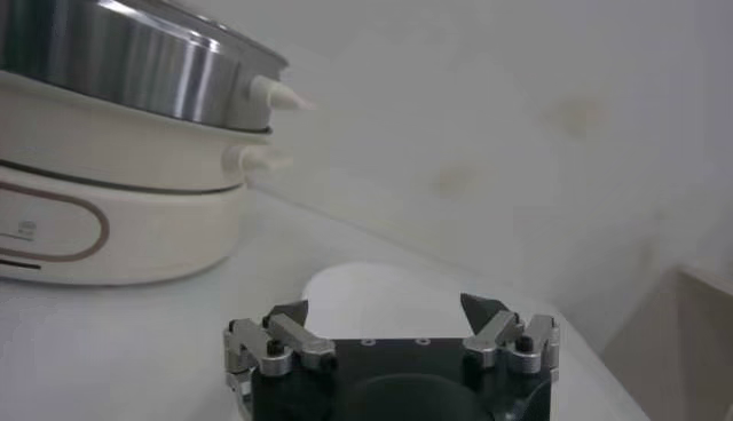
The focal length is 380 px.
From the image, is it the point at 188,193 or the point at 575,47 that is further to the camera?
the point at 575,47

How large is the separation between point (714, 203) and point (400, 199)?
52.6 centimetres

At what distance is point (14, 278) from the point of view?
0.28 metres

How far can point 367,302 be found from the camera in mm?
426

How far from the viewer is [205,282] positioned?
1.223 feet

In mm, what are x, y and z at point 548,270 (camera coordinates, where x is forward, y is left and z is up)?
(695, -325, -102)

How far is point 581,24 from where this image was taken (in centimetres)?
60.0

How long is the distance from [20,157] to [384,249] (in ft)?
1.60

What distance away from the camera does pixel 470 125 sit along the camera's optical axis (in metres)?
0.66

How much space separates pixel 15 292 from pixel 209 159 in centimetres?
16.5

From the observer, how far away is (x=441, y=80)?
64.5cm

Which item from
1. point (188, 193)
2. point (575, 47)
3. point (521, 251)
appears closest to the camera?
point (188, 193)

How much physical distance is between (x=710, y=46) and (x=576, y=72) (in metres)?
0.20

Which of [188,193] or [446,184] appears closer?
[188,193]

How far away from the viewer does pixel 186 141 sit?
0.951 ft

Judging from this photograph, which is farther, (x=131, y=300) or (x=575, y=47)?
(x=575, y=47)

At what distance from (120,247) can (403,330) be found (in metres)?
0.27

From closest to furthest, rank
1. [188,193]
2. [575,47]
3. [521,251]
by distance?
[188,193] < [575,47] < [521,251]

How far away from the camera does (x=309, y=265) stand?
491 mm

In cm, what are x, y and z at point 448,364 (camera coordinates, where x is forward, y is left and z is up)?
(15.2, -3.1, -6.0)

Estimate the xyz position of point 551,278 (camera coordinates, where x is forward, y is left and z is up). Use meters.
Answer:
(0.698, -0.333, -0.117)

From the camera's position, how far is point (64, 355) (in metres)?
0.24

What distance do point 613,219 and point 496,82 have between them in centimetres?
31.3
